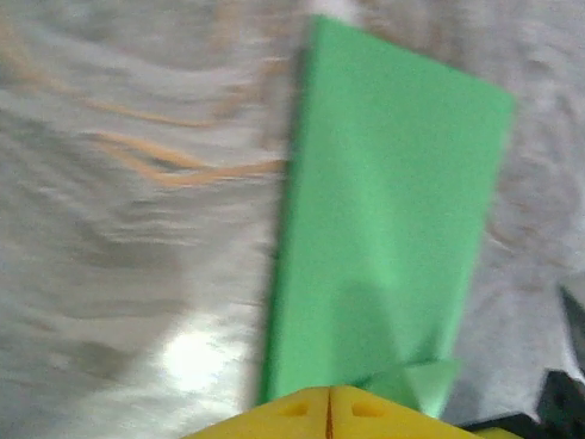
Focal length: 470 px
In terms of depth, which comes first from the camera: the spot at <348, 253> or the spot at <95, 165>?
the spot at <95, 165>
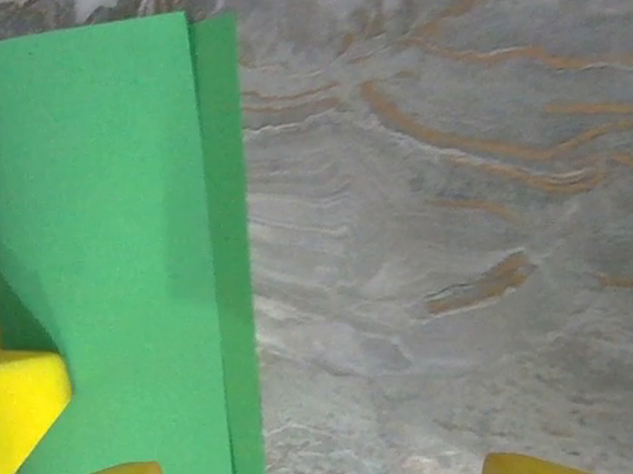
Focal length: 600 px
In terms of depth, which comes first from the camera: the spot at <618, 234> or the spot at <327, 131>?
the spot at <618, 234>
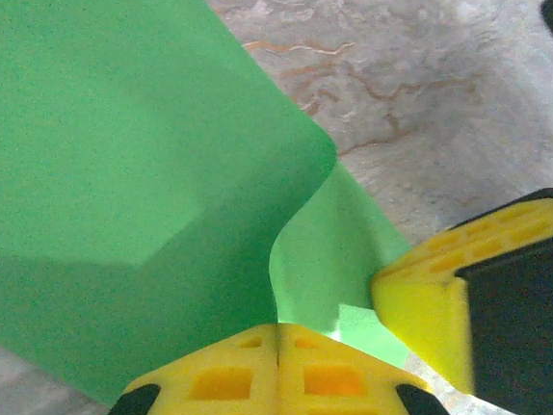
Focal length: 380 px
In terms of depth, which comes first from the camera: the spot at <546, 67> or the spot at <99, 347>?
the spot at <99, 347>
